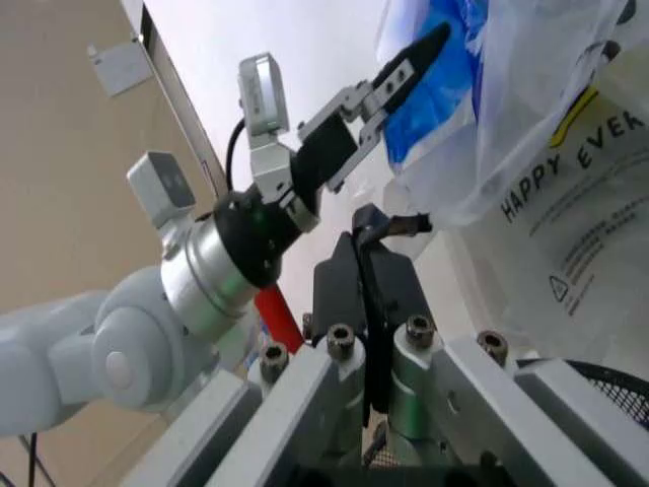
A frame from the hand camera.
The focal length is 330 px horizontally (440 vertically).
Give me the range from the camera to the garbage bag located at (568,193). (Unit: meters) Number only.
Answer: 0.32
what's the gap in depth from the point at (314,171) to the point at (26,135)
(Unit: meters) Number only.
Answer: 1.52
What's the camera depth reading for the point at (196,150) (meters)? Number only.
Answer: 2.20
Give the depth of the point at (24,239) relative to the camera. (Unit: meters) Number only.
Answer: 1.74
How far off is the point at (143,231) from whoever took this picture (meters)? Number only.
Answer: 2.01
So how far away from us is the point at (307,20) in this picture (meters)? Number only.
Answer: 0.54
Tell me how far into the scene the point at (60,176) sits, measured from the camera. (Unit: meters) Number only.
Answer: 1.83
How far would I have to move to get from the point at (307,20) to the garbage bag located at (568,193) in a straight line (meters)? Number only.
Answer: 0.42
